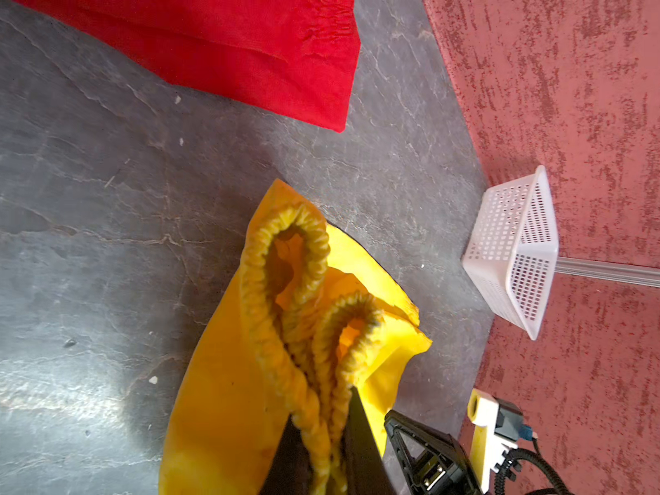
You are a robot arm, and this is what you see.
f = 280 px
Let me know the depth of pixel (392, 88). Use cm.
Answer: Approximately 39.1 cm.
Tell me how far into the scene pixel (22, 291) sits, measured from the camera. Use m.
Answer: Approximately 0.170 m.
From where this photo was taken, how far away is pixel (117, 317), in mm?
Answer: Approximately 205 mm.
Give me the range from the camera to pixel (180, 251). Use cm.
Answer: Approximately 22.9 cm.
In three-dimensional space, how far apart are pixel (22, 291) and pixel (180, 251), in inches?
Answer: Approximately 3.6 in.
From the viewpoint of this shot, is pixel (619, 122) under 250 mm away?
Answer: No.
